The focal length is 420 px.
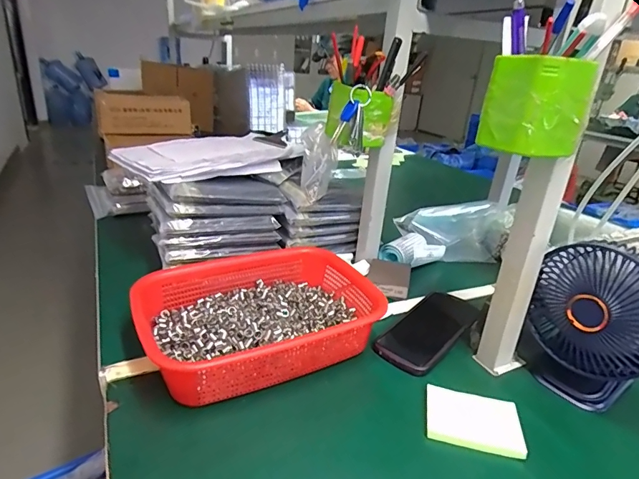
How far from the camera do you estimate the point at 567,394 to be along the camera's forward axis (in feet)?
1.626

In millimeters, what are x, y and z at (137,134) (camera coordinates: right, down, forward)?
(-603, -349, 1386)

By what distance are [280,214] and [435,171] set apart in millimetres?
1237

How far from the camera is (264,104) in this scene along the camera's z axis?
1.758 meters

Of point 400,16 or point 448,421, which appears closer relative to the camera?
point 448,421

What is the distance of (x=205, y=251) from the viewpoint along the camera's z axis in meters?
0.659

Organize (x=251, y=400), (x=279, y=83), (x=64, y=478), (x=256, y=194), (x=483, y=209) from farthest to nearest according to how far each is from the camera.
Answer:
(x=279, y=83)
(x=64, y=478)
(x=483, y=209)
(x=256, y=194)
(x=251, y=400)

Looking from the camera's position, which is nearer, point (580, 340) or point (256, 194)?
point (580, 340)

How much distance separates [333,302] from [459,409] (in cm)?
21.5

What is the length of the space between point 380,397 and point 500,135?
305 millimetres

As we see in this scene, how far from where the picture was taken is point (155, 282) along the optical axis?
54.2 centimetres

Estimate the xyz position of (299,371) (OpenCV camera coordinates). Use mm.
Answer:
(-23, 150, 478)

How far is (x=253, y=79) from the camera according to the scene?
1722 mm

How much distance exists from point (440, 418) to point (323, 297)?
0.230m

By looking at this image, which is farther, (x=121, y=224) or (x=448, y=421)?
(x=121, y=224)

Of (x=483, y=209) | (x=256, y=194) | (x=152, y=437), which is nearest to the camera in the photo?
(x=152, y=437)

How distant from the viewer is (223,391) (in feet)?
1.439

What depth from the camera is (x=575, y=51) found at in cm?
34.7

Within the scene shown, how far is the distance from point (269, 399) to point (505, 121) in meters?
0.366

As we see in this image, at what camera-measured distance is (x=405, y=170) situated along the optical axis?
68.23 inches

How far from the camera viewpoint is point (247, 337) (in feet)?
1.532

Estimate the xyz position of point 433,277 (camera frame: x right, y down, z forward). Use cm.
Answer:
(22.2, 7.4, 81.7)

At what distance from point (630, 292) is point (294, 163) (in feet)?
1.801
